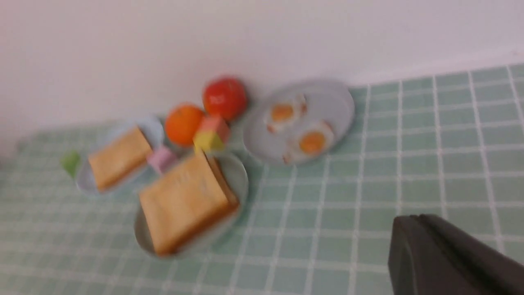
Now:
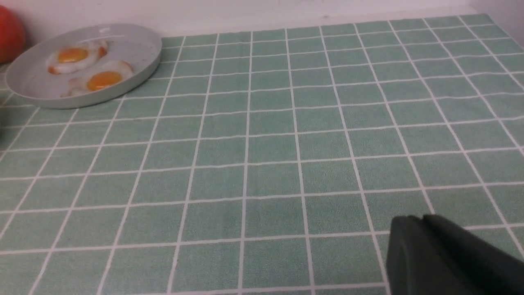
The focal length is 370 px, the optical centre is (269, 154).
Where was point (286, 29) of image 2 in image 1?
[470, 72]
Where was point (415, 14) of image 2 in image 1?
out of view
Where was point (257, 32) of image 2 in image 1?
[439, 77]
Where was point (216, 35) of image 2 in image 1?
[398, 82]
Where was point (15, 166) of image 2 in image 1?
[264, 219]
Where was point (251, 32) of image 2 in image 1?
[433, 76]
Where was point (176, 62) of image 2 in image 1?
[365, 116]
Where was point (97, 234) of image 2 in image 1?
[334, 286]
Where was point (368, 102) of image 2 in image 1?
out of view
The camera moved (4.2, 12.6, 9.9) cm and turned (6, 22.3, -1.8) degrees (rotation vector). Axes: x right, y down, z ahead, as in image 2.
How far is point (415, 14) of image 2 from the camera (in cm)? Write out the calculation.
Match in image 1: out of view, so can't triangulate
Depth by eye ~ 54.5 cm
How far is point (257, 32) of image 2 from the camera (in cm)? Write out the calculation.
Match in image 1: (439, 77)
Lens distortion: small
Without the rotation = (439, 77) rotated by (-6, -22.3, 1.8) degrees = (285, 125)
Shift in y = 125 - 32 = 93 px
Pixels from centre = 125 - 154 = -29 px
Depth = (focal length * move down - pixels from centre * move ahead) / shift = (370 * 12.6 - (-29) * 9.9) / 93 = (4662 - (-287.1)) / 93 = 4949.1 / 93 = 53.2 cm
